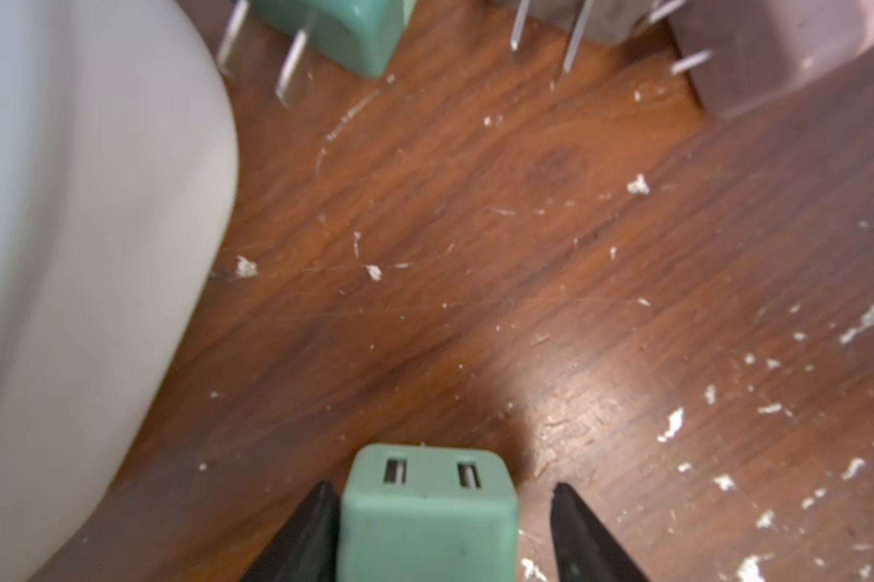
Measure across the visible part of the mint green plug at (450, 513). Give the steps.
Physical span ~ 3.7 cm
Edge pixels: (341, 513), (518, 513)
Span in pixels = 518 - 341 = 177 px
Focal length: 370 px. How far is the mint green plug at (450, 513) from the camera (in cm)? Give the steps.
Depth = focal length * physical span / span in pixels = 370 * 3.7 / 177 = 7.7 cm
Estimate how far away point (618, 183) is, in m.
0.10
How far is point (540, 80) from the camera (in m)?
0.10
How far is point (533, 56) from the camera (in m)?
0.09
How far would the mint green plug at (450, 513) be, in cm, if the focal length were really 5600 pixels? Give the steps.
Depth = focal length * physical span / span in pixels = 5600 * 3.7 / 177 = 117.1 cm
